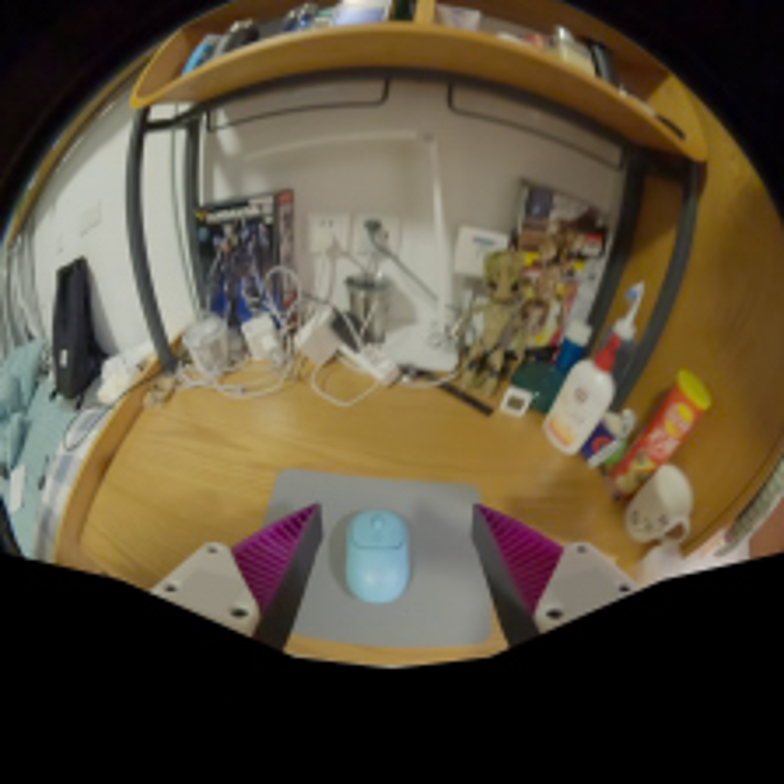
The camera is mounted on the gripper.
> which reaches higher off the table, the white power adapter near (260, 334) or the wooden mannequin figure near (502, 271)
the wooden mannequin figure
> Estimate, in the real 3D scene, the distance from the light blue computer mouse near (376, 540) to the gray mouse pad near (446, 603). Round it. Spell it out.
eleven centimetres
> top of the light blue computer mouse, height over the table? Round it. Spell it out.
five centimetres
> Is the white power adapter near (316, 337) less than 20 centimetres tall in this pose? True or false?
true
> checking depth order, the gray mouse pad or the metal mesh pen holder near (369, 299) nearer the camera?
the gray mouse pad
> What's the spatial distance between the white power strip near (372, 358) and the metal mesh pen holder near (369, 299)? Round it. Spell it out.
ten centimetres
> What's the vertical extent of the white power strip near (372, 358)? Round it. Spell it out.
four centimetres
